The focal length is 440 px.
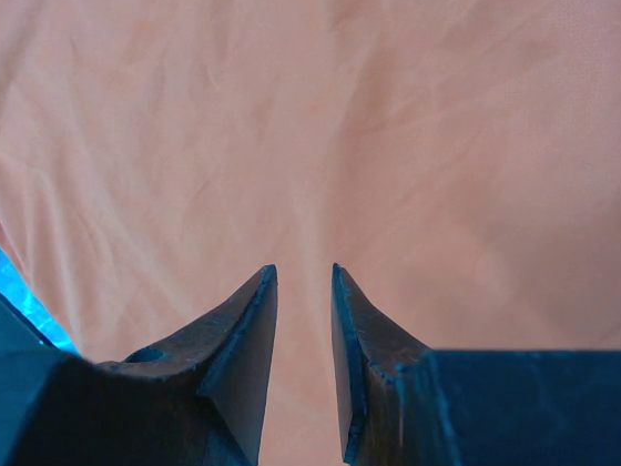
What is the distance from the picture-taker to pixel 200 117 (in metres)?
0.27

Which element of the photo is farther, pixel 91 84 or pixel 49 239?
pixel 49 239

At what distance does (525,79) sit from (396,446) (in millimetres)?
200

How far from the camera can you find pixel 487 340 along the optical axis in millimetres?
237

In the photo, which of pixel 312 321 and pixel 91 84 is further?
pixel 91 84

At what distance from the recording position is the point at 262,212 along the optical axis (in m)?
0.27

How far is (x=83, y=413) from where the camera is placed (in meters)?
0.04

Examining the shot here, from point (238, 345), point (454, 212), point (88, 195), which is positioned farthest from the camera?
point (88, 195)

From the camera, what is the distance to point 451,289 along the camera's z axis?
0.779 feet

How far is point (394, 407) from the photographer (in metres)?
0.05

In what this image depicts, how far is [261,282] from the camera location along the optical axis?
12.8 centimetres

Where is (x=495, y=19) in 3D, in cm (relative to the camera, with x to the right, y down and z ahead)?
(8.6, -10.0, 19.8)

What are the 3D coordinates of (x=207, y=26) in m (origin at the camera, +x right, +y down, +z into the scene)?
(-0.061, -0.122, 0.255)

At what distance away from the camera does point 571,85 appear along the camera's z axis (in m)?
0.19

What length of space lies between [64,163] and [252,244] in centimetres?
16.5

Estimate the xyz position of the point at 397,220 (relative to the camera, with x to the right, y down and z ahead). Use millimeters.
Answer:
(48, -7, 240)

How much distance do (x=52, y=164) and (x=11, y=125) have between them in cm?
4.9

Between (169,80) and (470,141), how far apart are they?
186 mm

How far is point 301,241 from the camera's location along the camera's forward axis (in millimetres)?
266

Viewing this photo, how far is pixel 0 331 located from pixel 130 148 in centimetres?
24.7

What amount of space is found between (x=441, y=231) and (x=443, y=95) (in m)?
0.07

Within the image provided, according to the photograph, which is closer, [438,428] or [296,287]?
[438,428]

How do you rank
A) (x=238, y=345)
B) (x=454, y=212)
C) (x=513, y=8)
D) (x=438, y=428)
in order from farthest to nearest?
(x=454, y=212) → (x=513, y=8) → (x=238, y=345) → (x=438, y=428)
